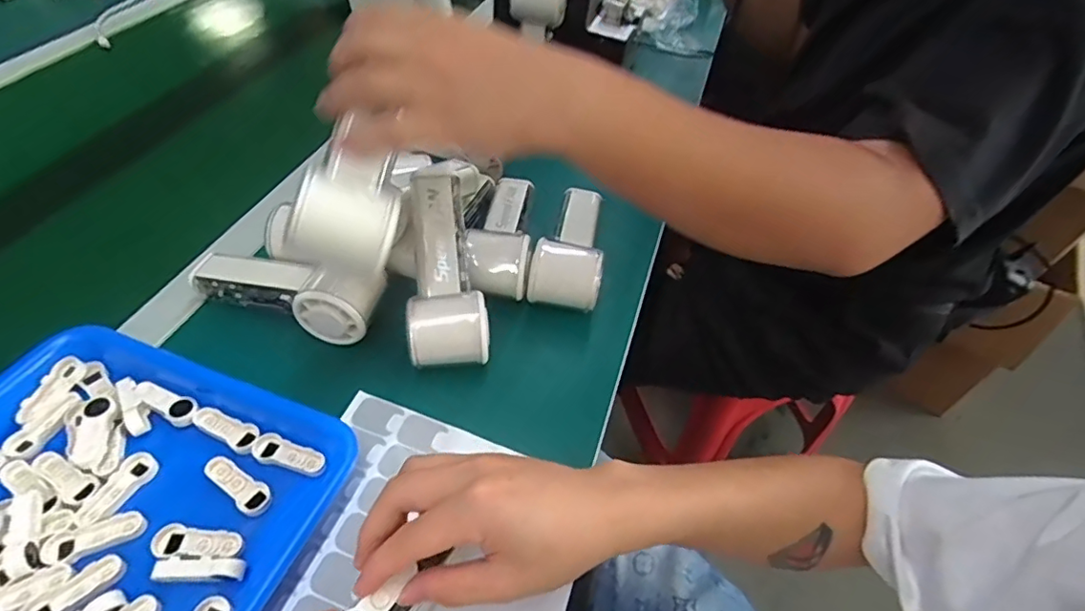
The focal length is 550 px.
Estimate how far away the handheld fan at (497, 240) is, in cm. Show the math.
Edges: (506, 177), (503, 297)
Physical size ≈ 11.2 cm
Size in the image = √((506 − 503)² + (297 − 177)²) = 120 px
Distance from the camera = focal length × physical size ÷ size in the image = 550 × 11.2 ÷ 120 = 51.3 cm
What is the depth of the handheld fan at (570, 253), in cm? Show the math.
Edges: (579, 188), (559, 306)
Physical size ≈ 11.0 cm
Size in the image = √((579 − 559)² + (306 − 188)²) = 120 px
Distance from the camera = focal length × physical size ÷ size in the image = 550 × 11.0 ÷ 120 = 50.4 cm
